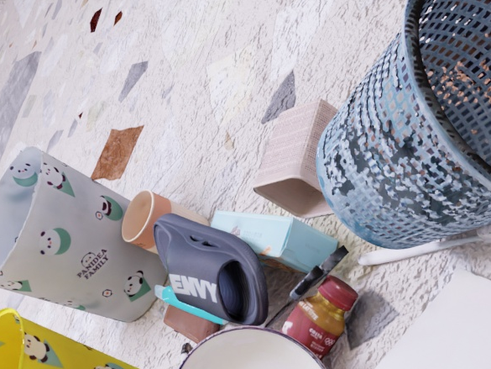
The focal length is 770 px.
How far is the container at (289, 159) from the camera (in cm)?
92.0
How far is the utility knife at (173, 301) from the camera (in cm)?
103.4
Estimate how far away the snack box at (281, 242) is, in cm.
94.2
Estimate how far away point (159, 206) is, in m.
1.111
